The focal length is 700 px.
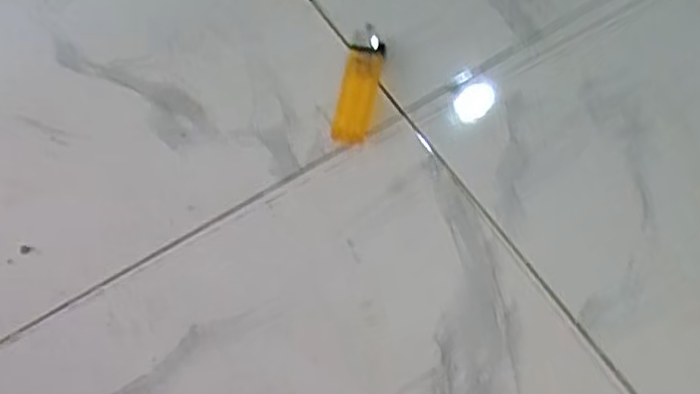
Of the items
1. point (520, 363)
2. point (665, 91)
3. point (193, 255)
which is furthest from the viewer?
point (665, 91)

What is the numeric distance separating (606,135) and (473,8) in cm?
12.3

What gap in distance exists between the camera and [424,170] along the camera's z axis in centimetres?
42.3

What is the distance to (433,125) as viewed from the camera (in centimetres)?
43.0

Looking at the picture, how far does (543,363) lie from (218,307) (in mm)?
181

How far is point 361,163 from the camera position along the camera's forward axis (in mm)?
432

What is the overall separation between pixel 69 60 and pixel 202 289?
0.191 m

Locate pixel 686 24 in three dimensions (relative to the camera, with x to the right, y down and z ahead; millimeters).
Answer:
(228, -117, 474)

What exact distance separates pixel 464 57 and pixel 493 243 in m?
0.127

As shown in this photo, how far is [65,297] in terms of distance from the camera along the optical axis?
40.0 centimetres

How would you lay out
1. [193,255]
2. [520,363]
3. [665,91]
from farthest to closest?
[665,91] → [193,255] → [520,363]

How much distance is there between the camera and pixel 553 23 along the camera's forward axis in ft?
1.572

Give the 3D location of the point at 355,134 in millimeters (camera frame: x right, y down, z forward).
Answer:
(3, -40, 444)

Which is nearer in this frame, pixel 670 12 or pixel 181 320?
pixel 181 320

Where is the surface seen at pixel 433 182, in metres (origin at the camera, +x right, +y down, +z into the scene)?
(0.050, -0.009, 0.420)

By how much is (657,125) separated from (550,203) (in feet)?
0.312

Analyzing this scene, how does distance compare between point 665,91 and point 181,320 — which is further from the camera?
point 665,91

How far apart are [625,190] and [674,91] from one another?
0.085 m

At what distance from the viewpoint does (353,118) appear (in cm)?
44.1

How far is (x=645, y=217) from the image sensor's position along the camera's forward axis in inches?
16.18

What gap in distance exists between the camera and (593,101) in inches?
17.80

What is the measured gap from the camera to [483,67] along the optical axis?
0.452 meters

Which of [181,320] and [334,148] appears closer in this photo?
[181,320]
